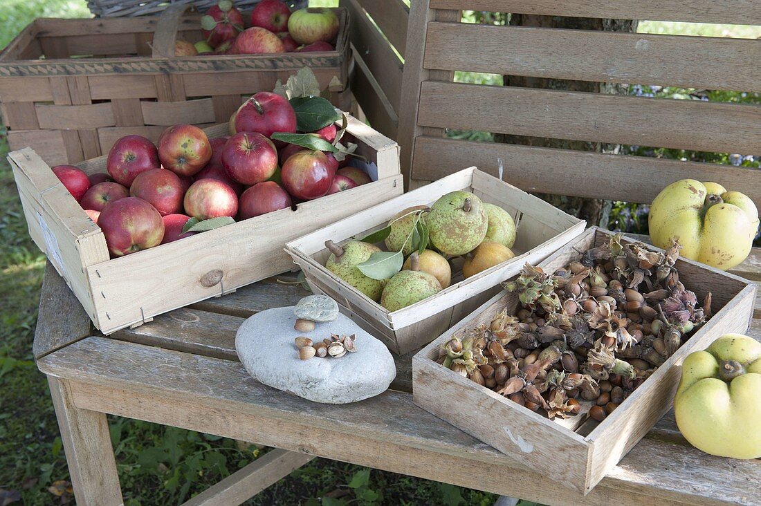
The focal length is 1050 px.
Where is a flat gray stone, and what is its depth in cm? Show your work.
Position in the image: (313, 372)
Edge pixels: (235, 339), (392, 378)
Apparent span = sqrt((392 - 235)^2 + (378 - 339)^2) = 162 px
Real span: about 16.6 cm
Depth = focal length * real span / apparent span = 1050 * 16.6 / 162 = 107.6 cm
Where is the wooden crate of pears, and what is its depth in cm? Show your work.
Position in the image: (441, 249)
Edge pixels: (313, 288), (580, 220)
Apparent span = sqrt((580 - 313)^2 + (288 - 220)^2) = 276 px
Real span: about 31.2 cm
Depth = focal length * real span / apparent span = 1050 * 31.2 / 276 = 118.7 cm
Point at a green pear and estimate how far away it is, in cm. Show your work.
Position in the image: (457, 223)
Edge pixels: (443, 253), (471, 193)
Apparent span = sqrt((471 - 443)^2 + (253 - 193)^2) = 66 px
Real span: about 7.4 cm
Depth = focal length * real span / apparent span = 1050 * 7.4 / 66 = 117.7 cm
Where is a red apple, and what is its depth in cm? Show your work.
Position in the image: (130, 226)
Edge pixels: (97, 224), (162, 228)
Apparent span = sqrt((162 - 97)^2 + (228 - 224)^2) = 65 px
Real span: about 7.2 cm
Depth = focal length * real span / apparent span = 1050 * 7.2 / 65 = 116.3 cm
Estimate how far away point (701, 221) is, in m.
1.241
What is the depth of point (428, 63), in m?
1.457
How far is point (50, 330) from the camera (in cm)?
119.8
